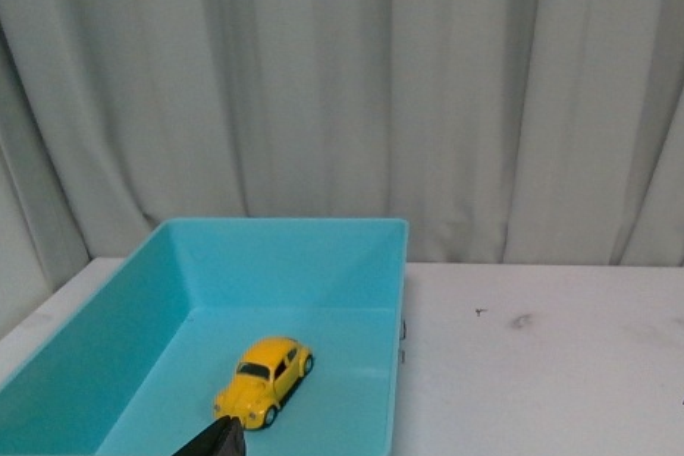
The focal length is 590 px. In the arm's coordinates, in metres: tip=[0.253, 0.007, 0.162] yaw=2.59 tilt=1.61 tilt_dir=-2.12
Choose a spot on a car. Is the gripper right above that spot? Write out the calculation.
Car: at (273, 365)
Going straight down, the gripper lands: below the picture
Error right in the picture ≈ -0.116 m
Error up in the picture ≈ 0.299 m
Picture right, in the arm's axes = (cos(yaw), sin(yaw)) = (cos(2.59), sin(2.59)) = (-0.852, 0.524)
Picture up, in the arm's axes = (-sin(yaw), cos(yaw)) = (-0.524, -0.852)
Move = error right · picture right + error up · picture up = -0.116 · (-0.852, 0.524) + 0.299 · (-0.524, -0.852) = (-0.058, -0.316) m
Goal = tip + move = (0.253, 0.007) + (-0.058, -0.316) = (0.195, -0.309) m
Length of the move = √((-0.058)² + (-0.316)²) = 0.321 m
Lined up (within 0.02 m)? 0.321 ≥ 0.02, so no
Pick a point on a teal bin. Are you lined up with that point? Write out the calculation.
Teal bin: at (122, 384)
Going straight down, the gripper lands: below the picture
Error right in the picture ≈ -0.241 m
Error up in the picture ≈ 0.305 m
Picture right, in the arm's axes = (cos(yaw), sin(yaw)) = (cos(2.59), sin(2.59)) = (-0.852, 0.524)
Picture up, in the arm's axes = (-sin(yaw), cos(yaw)) = (-0.524, -0.852)
Move = error right · picture right + error up · picture up = -0.241 · (-0.852, 0.524) + 0.305 · (-0.524, -0.852) = (0.046, -0.386) m
Goal = tip + move = (0.253, 0.007) + (0.046, -0.386) = (0.299, -0.379) m
Length of the move = √(0.046² + (-0.386)²) = 0.389 m
Lined up (within 0.02 m)? 0.389 ≥ 0.02, so no
